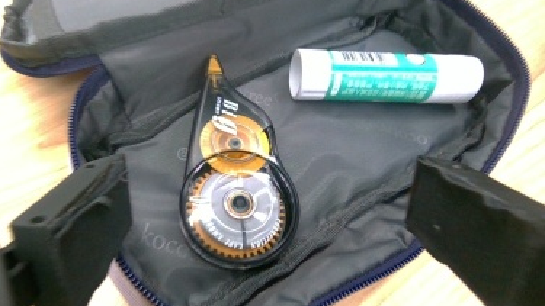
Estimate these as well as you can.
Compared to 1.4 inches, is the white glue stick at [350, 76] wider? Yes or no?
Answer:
No
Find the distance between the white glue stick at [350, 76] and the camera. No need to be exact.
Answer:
Roughly 15 centimetres from the viewpoint.
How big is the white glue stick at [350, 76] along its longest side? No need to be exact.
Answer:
I'd guess 10 centimetres.
